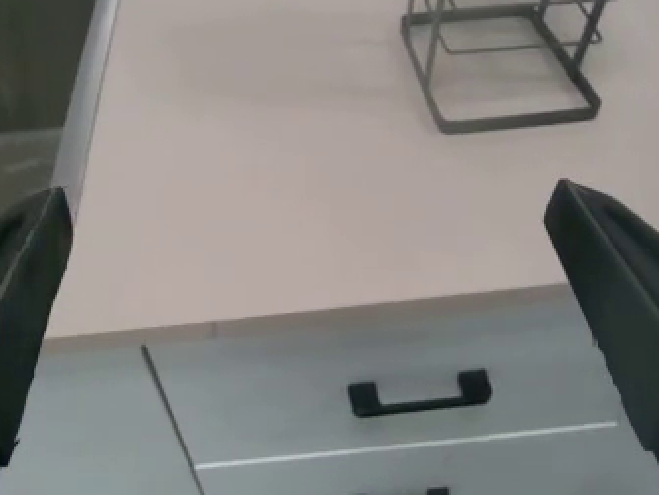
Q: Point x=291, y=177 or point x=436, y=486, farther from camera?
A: Looks like point x=436, y=486.
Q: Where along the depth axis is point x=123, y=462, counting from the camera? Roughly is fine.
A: Roughly 21 inches from the viewpoint.
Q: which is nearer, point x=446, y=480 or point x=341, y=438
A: Point x=341, y=438, by the look of it.
